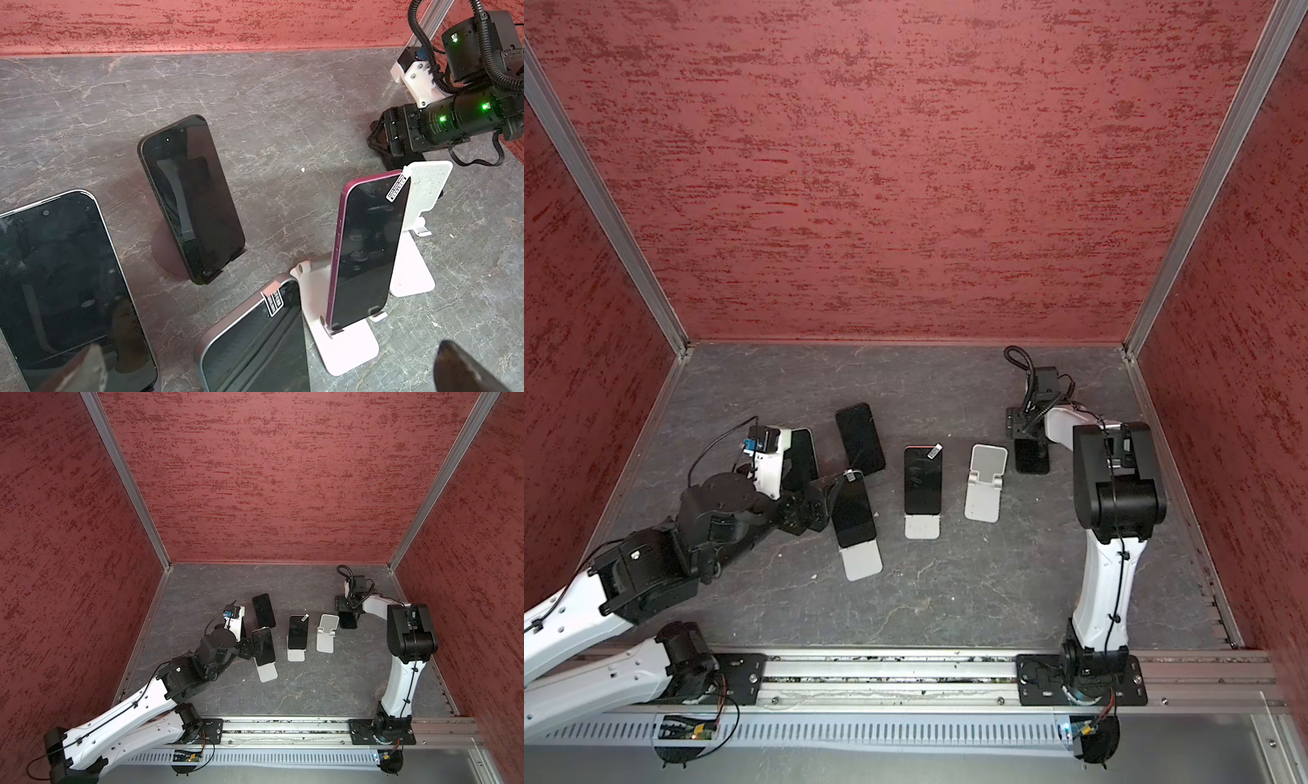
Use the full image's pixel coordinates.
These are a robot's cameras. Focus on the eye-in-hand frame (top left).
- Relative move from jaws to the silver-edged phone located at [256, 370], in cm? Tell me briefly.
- 0.6cm left, 10.0cm down and 6.7cm forward in the hand's frame.
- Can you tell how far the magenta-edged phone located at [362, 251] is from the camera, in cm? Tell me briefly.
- Approximately 29.2cm.
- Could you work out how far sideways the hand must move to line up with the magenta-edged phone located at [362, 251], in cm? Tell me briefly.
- Just about 8.4cm right.
